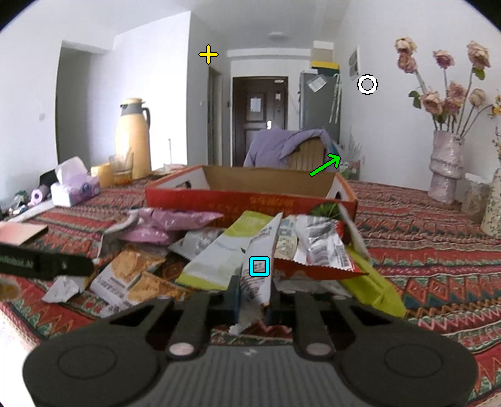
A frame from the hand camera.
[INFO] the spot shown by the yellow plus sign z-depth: 2.95 m
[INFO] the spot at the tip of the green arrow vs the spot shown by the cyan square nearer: The spot shown by the cyan square
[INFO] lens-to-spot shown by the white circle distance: 1.59 m
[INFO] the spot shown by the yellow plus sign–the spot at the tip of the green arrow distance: 2.69 m
